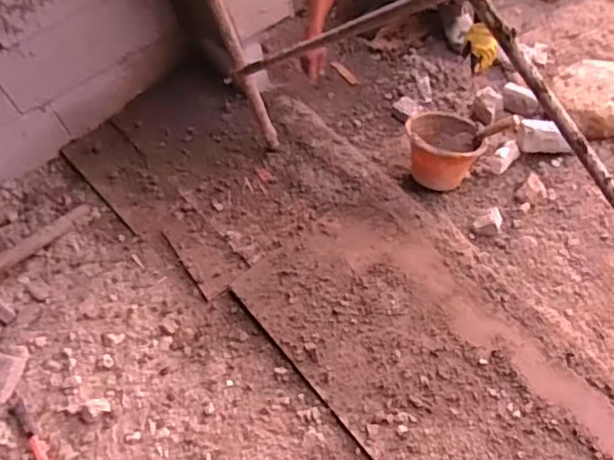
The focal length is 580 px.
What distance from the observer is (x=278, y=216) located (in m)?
1.76

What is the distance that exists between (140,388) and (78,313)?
12.59 inches

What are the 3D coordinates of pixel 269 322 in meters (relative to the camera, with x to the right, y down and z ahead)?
(-0.093, 0.251, 1.546)

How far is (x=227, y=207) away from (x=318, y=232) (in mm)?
314

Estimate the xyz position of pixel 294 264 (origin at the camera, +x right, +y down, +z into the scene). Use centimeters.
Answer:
(-2.9, 10.1, 163.3)

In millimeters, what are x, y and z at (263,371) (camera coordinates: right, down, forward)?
(-108, 367, 1488)

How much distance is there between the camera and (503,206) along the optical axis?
66.04 inches

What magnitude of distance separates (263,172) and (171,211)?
300mm

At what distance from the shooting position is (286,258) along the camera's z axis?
165.5 centimetres

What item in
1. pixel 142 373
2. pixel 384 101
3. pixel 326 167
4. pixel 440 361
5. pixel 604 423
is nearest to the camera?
pixel 604 423

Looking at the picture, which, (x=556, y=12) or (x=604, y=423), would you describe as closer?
(x=604, y=423)

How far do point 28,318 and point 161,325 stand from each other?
1.245 ft

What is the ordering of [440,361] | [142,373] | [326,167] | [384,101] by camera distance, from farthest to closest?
[384,101]
[326,167]
[142,373]
[440,361]

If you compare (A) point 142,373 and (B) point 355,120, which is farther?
(B) point 355,120

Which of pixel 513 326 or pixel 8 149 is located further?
pixel 8 149

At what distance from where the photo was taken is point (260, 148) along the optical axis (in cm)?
193.2

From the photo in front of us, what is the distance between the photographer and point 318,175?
1.82 meters

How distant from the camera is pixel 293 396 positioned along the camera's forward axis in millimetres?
1431

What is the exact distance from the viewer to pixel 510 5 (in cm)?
224.6

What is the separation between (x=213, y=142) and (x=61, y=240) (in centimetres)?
54.4

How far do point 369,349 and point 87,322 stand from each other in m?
0.80

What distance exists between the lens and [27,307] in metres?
1.75

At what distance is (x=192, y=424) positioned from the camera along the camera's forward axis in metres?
1.45
